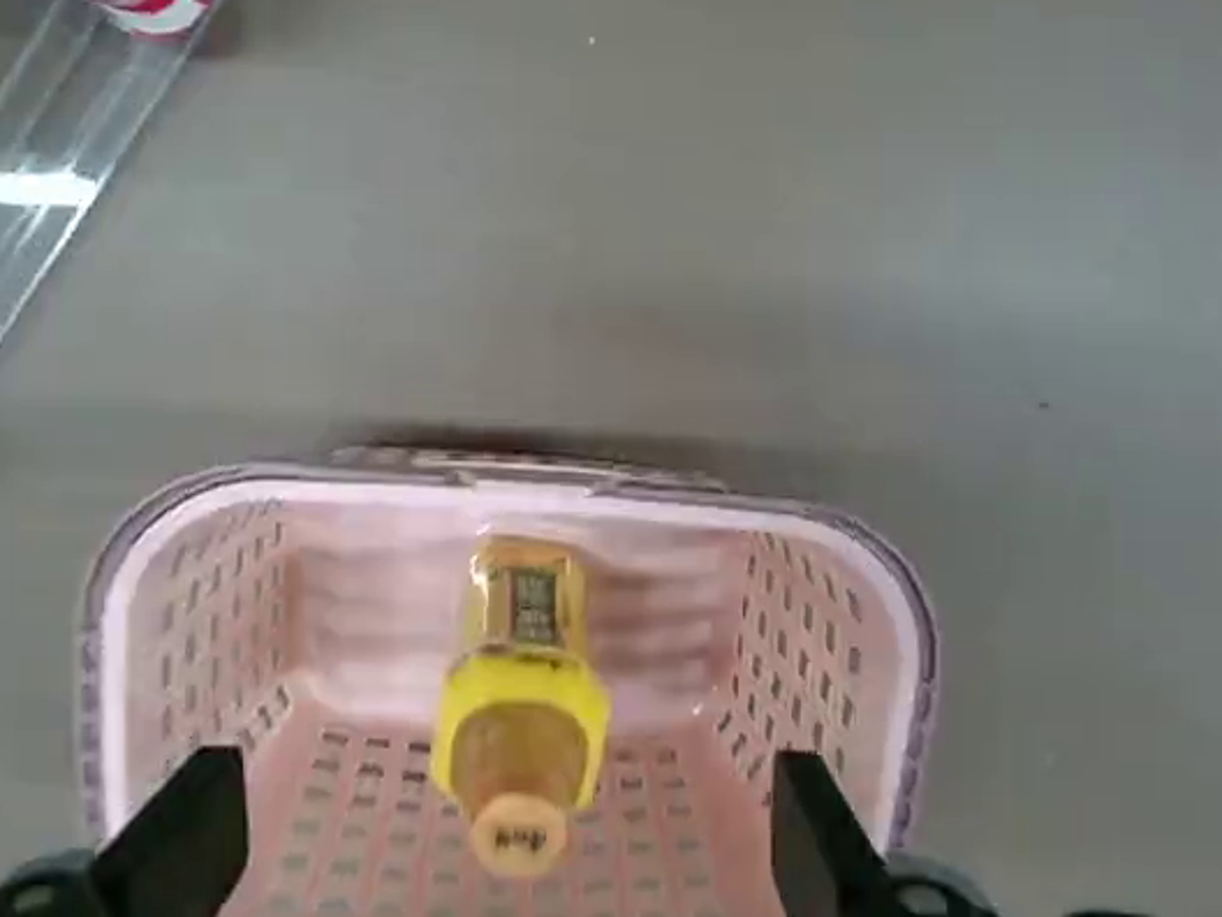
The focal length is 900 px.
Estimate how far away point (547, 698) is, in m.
0.311
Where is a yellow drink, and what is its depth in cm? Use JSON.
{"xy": [521, 691], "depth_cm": 31.1}
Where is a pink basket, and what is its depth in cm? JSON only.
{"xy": [845, 642], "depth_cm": 35.6}
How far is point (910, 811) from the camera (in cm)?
33.1
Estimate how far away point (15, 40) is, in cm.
41.2
